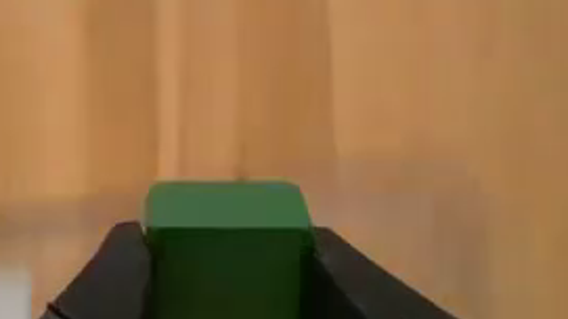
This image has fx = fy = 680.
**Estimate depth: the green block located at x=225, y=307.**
3.9 in

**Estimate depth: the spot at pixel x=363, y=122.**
15.3 in

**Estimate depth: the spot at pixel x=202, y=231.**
3.8 in

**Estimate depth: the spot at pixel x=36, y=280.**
15.6 in

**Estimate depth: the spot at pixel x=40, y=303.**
15.4 in

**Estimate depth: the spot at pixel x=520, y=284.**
14.0 in

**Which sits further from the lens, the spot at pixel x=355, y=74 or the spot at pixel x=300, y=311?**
the spot at pixel x=355, y=74

